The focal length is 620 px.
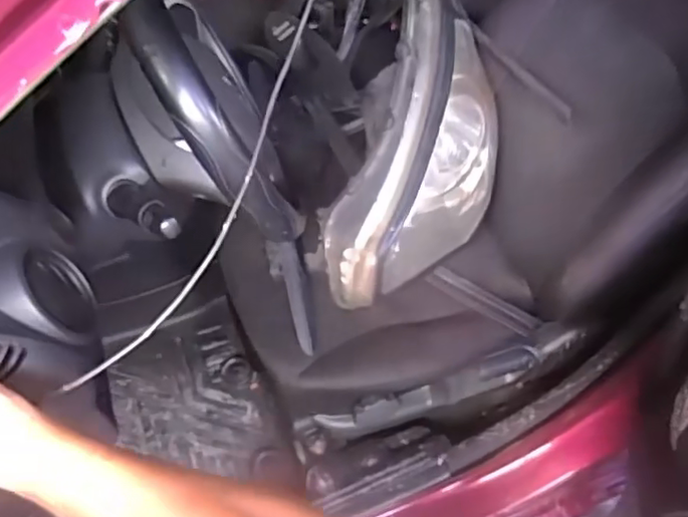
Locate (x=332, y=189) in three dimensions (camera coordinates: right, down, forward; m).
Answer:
(-0.017, -0.106, 0.989)

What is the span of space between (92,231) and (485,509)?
732mm

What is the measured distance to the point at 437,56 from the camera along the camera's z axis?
3.253ft

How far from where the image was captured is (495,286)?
1097mm

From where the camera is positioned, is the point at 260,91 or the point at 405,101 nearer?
the point at 405,101

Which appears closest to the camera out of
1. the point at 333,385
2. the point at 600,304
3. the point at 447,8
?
the point at 333,385

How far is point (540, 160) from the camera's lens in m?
0.97

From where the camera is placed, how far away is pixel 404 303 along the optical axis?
99.1 cm

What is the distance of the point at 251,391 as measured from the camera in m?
1.15

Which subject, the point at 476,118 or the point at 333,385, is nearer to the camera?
the point at 333,385

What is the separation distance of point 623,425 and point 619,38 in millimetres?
564

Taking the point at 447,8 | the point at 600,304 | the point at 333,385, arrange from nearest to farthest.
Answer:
the point at 333,385 < the point at 600,304 < the point at 447,8

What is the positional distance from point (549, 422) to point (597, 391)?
0.286ft

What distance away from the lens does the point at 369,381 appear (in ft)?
2.87

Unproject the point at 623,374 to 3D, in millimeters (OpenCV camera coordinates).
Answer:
(413, 174, 922)

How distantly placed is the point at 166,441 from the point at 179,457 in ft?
0.12

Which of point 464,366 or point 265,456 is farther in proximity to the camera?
point 265,456

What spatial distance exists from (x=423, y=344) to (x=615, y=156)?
387 millimetres

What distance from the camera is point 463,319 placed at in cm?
100.3

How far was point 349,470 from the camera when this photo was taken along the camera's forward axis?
1001mm

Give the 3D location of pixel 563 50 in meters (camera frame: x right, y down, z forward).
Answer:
(0.324, -0.304, 0.956)

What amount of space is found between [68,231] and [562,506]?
0.90 meters

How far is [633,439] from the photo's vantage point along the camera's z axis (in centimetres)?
93.7
